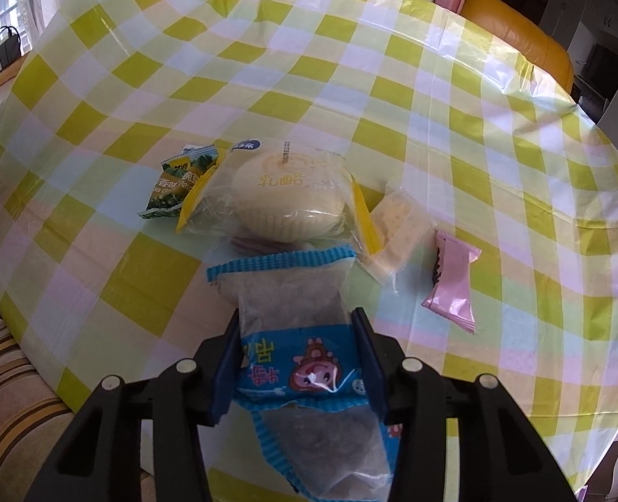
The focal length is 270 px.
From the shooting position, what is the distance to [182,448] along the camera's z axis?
4.4 cm

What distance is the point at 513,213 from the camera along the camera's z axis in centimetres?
23.1

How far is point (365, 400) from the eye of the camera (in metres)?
0.093

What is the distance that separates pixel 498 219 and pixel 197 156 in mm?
283

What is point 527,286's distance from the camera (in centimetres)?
18.8

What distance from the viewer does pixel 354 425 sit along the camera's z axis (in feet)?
0.288

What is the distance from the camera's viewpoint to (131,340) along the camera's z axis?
12.5 centimetres

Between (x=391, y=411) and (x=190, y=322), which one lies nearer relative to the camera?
(x=391, y=411)

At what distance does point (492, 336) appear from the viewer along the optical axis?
0.159 meters

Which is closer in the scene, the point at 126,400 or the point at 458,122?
the point at 126,400

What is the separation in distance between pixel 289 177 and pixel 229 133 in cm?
12.3

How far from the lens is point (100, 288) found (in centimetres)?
13.5

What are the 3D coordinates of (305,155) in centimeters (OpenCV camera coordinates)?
(-0.2, -5.9, 15.6)

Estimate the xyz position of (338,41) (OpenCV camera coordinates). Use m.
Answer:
(0.048, -0.318, 0.310)

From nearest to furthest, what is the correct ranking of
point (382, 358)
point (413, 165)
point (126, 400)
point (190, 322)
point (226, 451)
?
point (126, 400), point (382, 358), point (226, 451), point (190, 322), point (413, 165)

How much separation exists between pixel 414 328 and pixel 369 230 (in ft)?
0.236

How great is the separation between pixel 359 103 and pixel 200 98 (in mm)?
186

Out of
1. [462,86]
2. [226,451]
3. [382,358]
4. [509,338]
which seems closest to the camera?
[382,358]

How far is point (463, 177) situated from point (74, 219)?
37.3 cm

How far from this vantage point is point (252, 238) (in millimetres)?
151

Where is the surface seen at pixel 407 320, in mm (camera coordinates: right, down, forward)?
(63, 44, 158)

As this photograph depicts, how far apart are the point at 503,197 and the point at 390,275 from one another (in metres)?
0.205

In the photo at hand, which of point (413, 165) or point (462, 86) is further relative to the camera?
point (462, 86)
